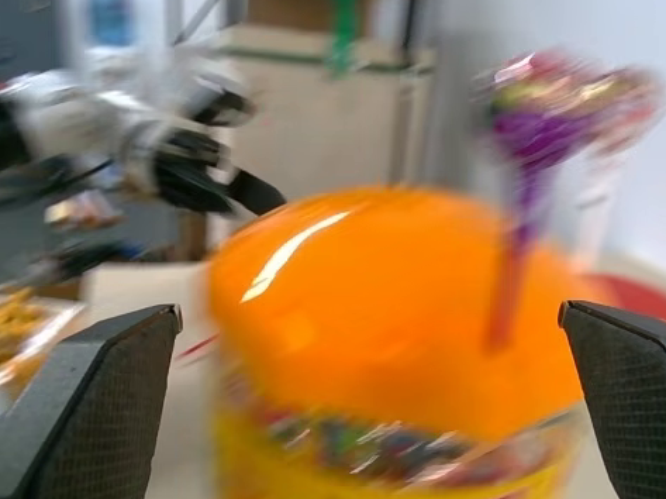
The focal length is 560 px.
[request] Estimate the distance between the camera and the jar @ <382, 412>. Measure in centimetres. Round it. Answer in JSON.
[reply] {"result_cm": 16}
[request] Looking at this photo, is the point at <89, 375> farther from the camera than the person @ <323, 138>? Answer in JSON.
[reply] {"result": null}
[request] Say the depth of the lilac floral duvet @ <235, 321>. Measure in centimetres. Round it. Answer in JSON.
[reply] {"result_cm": null}
